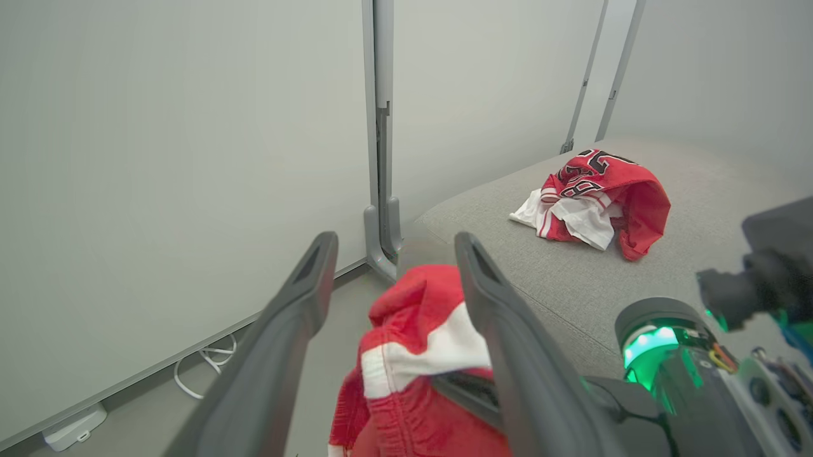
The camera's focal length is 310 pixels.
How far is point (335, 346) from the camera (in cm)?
73.5
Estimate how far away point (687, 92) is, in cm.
105.2
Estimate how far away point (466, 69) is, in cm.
83.7
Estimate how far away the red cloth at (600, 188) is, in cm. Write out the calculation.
Actual size: about 16.3 cm
Edges: (565, 165), (663, 231)
Size in pixels = sqrt((663 - 565)^2 + (231 - 165)^2) = 118 px
Distance from the camera = focal length * actual size / size in pixels = 310 * 16.3 / 118 = 42.8 cm
